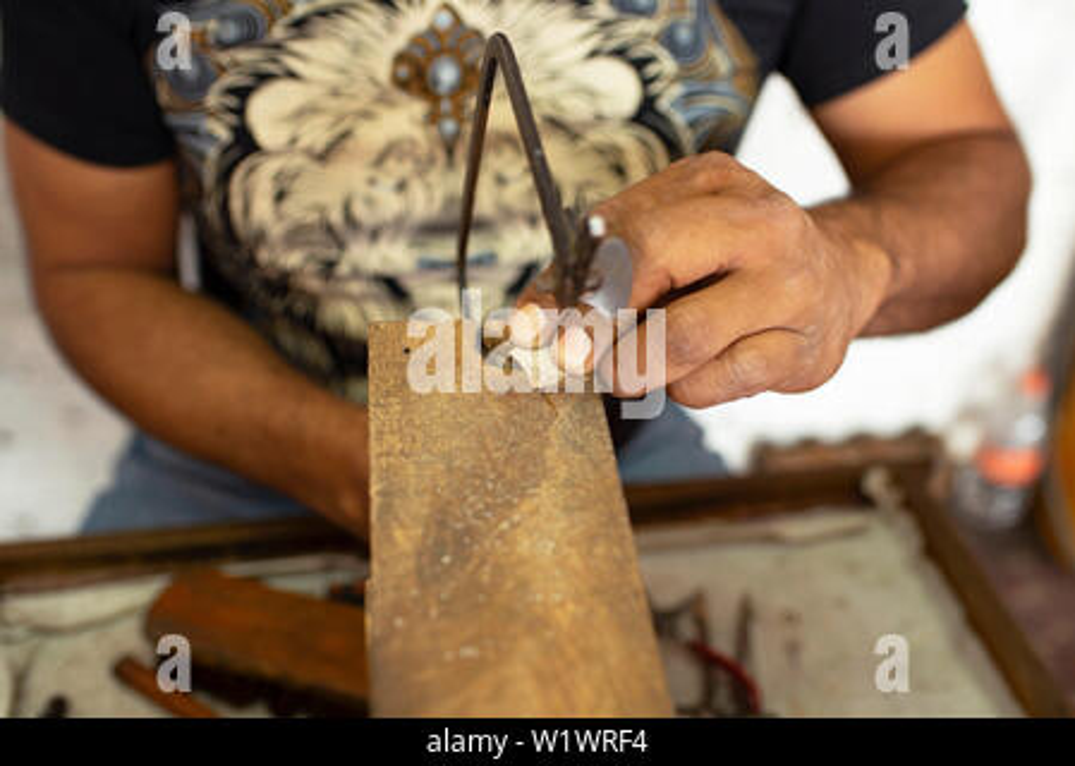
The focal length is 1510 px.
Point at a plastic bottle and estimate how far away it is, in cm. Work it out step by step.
Position in the image: (1006, 458)
Edge pixels: (980, 527), (1042, 369)
Size in the image = sqrt((1042 - 980)^2 + (527 - 369)^2) = 170 px
True size: about 18.0 cm
Depth = focal length * true size / size in the image = 1510 * 18.0 / 170 = 159.9 cm
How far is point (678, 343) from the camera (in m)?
0.65
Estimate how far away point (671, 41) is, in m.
0.89
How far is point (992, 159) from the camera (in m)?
0.94
